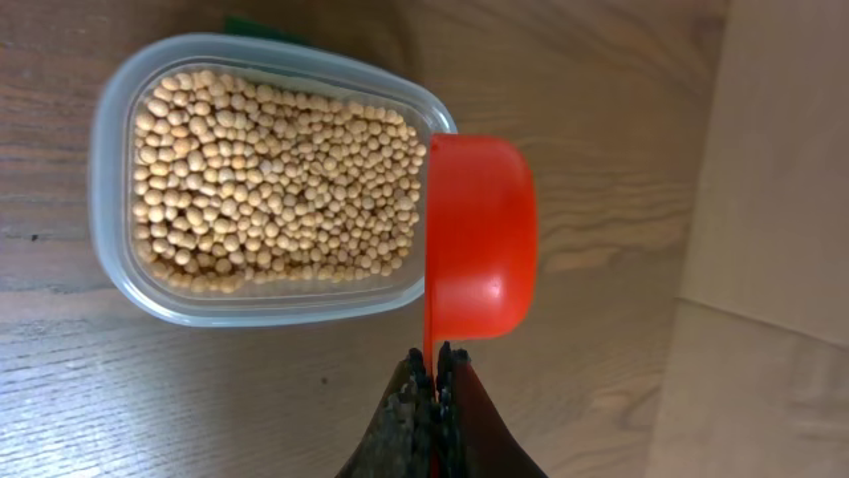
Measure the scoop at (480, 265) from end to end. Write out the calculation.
True span ≈ 5.0 cm
Opposite edges: (479, 337), (484, 137)
Apparent span = √((484 − 479)² + (337 − 137)²) = 200 px
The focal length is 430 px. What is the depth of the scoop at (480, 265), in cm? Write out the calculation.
Depth = focal length × true span / apparent span = 430 × 5.0 / 200 = 10.8 cm
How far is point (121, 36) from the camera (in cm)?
19.9
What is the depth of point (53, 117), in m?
0.191
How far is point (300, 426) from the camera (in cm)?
29.0
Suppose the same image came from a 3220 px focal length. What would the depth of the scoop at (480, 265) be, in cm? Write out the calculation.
Depth = focal length × true span / apparent span = 3220 × 5.0 / 200 = 80.5 cm
